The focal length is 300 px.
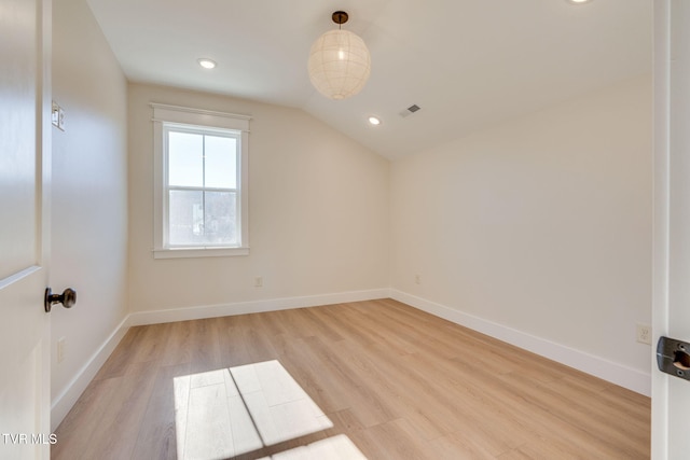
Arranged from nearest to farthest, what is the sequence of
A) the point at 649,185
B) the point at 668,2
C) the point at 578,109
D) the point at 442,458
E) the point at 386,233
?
the point at 668,2
the point at 442,458
the point at 649,185
the point at 578,109
the point at 386,233

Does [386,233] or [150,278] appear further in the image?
[386,233]

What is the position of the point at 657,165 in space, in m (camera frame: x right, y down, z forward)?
(0.52, -0.11, 0.50)

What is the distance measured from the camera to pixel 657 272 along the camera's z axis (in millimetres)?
498

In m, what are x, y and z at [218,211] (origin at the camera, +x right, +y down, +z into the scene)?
(-1.53, -0.22, 3.62)

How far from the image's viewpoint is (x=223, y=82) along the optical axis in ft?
10.5

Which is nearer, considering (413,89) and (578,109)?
(578,109)

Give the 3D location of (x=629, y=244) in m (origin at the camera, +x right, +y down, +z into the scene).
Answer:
(1.93, 0.10, 2.03)

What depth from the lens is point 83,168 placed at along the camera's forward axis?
2025 millimetres

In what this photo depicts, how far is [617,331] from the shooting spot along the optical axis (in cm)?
209

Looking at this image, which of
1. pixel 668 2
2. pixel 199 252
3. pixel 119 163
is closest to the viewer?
pixel 668 2

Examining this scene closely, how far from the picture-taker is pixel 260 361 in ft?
7.96

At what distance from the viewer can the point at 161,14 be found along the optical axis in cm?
220

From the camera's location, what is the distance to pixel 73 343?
6.14 feet

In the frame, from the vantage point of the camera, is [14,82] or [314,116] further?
[314,116]

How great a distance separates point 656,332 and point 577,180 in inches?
88.8

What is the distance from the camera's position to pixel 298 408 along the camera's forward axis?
1.80 m

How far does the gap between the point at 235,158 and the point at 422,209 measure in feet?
7.98

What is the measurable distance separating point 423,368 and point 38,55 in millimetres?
2545

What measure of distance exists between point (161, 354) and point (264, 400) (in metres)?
1.21

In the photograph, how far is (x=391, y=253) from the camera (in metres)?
4.50

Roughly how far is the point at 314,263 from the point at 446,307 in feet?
5.77

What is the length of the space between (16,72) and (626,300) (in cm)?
308
